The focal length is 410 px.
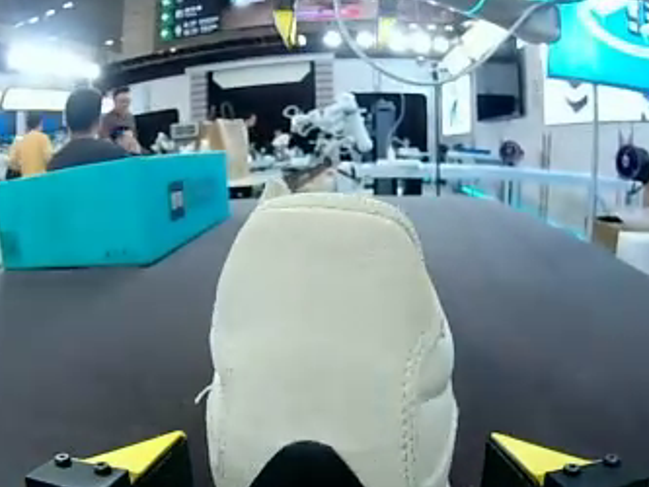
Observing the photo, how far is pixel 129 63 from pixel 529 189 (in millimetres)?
6411

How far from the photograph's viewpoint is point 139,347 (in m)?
0.28

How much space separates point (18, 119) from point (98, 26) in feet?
6.73

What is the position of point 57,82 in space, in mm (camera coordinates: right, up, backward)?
(-4481, 2823, -5520)

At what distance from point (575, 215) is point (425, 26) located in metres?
3.97

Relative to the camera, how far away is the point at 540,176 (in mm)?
2197

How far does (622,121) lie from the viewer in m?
2.90

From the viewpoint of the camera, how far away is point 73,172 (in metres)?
0.47

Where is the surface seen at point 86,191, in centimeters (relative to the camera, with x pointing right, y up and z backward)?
(-31.5, 7.5, -48.1)

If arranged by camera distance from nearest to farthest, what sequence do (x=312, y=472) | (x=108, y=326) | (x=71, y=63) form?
1. (x=312, y=472)
2. (x=108, y=326)
3. (x=71, y=63)

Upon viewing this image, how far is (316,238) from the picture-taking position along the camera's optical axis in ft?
0.29

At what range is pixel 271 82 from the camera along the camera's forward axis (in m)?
6.13

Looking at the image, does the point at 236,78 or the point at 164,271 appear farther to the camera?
the point at 236,78

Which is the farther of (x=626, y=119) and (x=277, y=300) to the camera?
(x=626, y=119)

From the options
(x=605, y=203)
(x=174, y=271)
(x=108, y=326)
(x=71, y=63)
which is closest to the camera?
(x=108, y=326)

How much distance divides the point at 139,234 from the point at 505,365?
44.5cm

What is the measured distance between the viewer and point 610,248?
1731mm

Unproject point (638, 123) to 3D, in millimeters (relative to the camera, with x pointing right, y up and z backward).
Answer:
(2664, 1118, -2688)

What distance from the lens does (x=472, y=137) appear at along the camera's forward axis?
5.72 meters

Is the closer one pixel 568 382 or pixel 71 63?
pixel 568 382

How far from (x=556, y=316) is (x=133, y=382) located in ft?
1.09

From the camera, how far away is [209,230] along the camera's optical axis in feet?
2.30

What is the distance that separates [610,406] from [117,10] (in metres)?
7.83
